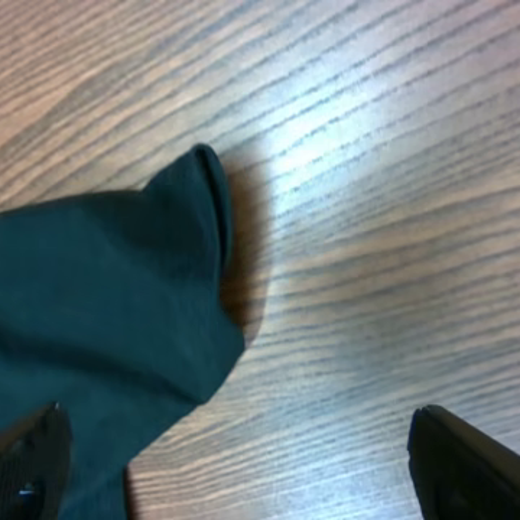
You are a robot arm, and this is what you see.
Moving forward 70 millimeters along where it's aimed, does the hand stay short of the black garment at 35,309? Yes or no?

Yes.

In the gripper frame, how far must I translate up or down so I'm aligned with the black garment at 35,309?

Down 65 millimeters.

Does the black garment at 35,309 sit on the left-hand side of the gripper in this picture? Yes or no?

Yes.

